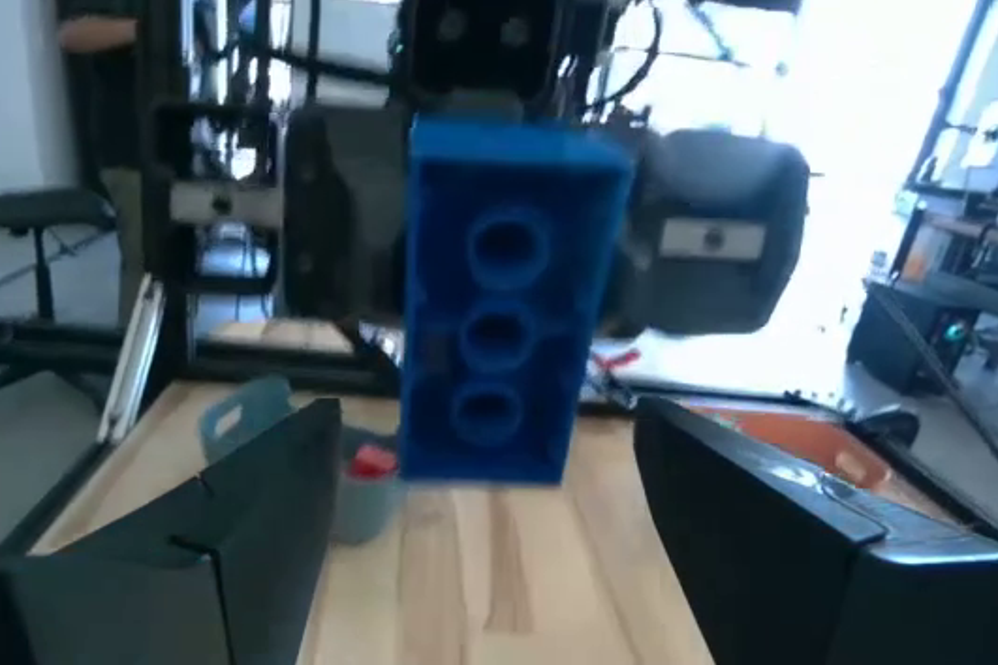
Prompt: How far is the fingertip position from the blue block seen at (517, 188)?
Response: 4 cm

